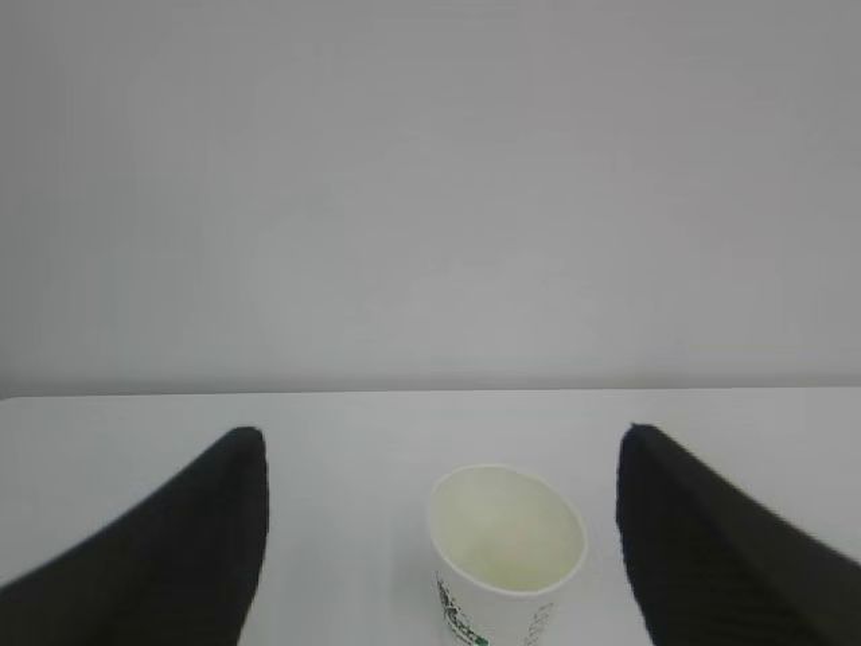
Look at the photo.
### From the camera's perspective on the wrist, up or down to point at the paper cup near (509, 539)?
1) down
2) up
1

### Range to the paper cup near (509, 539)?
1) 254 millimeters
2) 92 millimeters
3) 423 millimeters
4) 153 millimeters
3

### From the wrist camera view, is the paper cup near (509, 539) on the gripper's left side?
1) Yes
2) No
2

